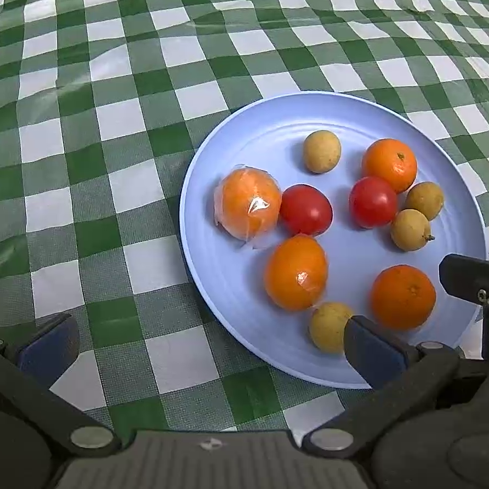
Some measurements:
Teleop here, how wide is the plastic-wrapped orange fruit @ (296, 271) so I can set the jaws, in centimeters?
approximately 3.3cm

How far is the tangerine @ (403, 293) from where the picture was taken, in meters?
approximately 0.198m

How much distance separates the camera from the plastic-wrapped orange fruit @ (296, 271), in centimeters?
approximately 20.1cm

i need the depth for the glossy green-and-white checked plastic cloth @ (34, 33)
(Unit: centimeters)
approximately 32.1cm

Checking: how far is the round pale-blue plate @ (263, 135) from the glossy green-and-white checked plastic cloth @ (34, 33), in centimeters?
approximately 23.6cm

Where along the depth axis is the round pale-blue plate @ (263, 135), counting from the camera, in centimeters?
approximately 26.5cm

